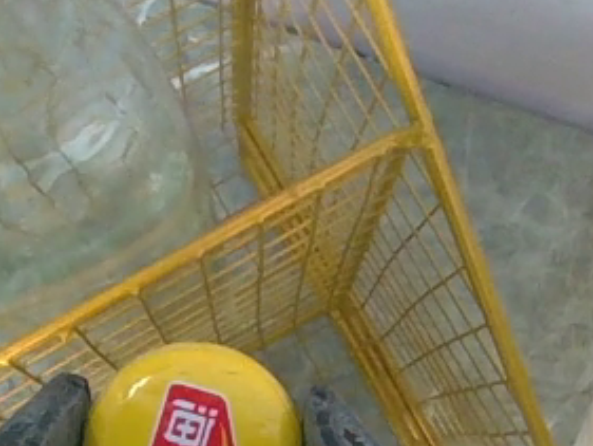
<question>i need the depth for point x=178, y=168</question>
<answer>Point x=178, y=168 sits about 15.2 cm away.</answer>
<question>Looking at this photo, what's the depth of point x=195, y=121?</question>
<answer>About 37.6 cm.</answer>
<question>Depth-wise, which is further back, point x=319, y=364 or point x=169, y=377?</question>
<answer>That would be point x=319, y=364.</answer>
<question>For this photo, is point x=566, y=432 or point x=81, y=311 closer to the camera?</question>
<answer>The nearer one is point x=81, y=311.</answer>
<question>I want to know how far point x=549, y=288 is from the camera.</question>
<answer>It's about 37.1 cm away.</answer>
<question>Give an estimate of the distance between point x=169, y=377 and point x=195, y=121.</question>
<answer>That's roughly 26.3 cm.</answer>
